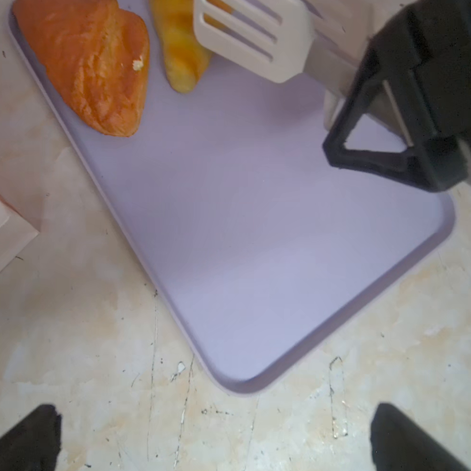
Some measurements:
fingertip plane to the dark croissant at (x=92, y=56) = 8.8 inches
forward gap from fingertips along the gripper's pointing direction to the yellow croissant at (x=178, y=32) = 10.0 inches
in-plane offset from the gripper axis to the yellow croissant at (x=178, y=32) = left by 1.1 inches and up by 4.4 inches
fingertip-to-dark croissant at (x=92, y=56) lateral offset = left by 3.6 inches
